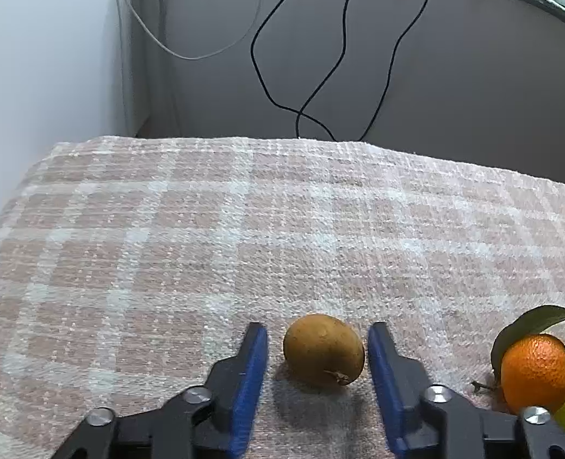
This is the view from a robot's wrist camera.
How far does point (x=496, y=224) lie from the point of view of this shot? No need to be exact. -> Somewhere near 7 inches.
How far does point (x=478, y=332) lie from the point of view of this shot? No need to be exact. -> Somewhere near 5 inches.
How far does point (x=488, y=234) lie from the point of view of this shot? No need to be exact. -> Somewhere near 7 inches.
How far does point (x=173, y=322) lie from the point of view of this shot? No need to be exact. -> Somewhere near 5 inches.
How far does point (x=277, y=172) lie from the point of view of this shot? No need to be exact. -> Somewhere near 8 inches.
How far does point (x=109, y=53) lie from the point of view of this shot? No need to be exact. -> Somewhere near 13 inches.
